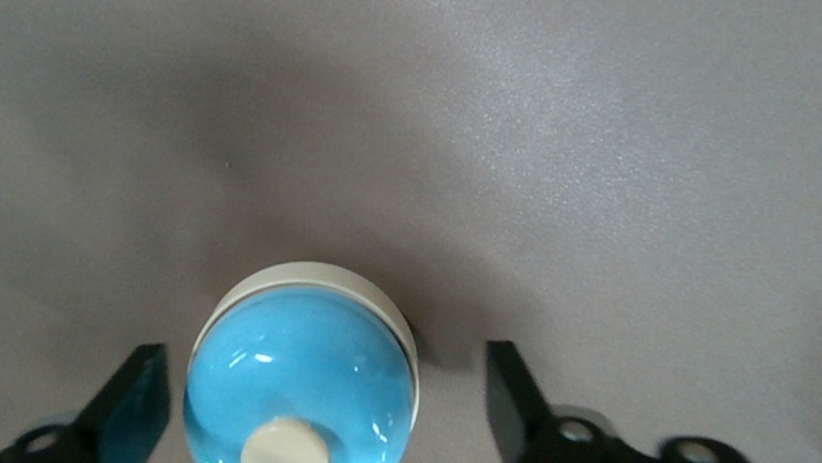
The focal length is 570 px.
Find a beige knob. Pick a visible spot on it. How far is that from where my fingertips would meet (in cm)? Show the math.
Where the fingertips would meet: pixel (326, 355), depth: about 16.4 cm
Beige knob: pixel (283, 457), depth: about 12.0 cm
Forward = object depth - fingertip depth = 12.0 - 16.4 = -4.4 cm
Right of the fingertips: about -0.6 cm
Down from the fingertips: about 0.6 cm
Total distance = sqrt(forward^2 + right^2 + down^2) = sqrt((-4.4)^2 + (-0.6)^2 + 0.6^2) = 4.5 cm
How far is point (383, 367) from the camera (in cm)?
13.2
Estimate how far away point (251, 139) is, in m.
0.153
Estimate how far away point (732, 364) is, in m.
0.158
